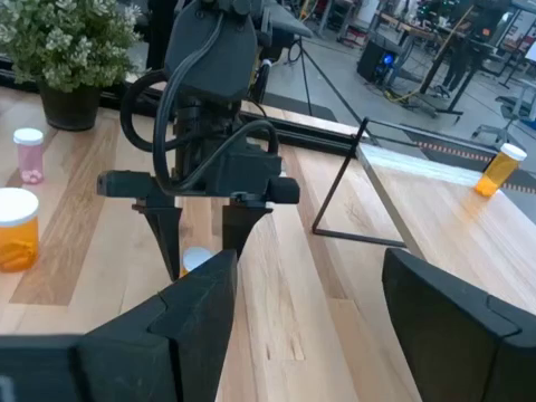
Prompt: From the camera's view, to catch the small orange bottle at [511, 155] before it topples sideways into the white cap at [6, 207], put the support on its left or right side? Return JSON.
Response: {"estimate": "left"}

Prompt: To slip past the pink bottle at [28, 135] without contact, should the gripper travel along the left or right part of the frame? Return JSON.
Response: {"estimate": "right"}

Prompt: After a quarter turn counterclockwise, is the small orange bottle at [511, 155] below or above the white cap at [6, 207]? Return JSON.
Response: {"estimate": "above"}

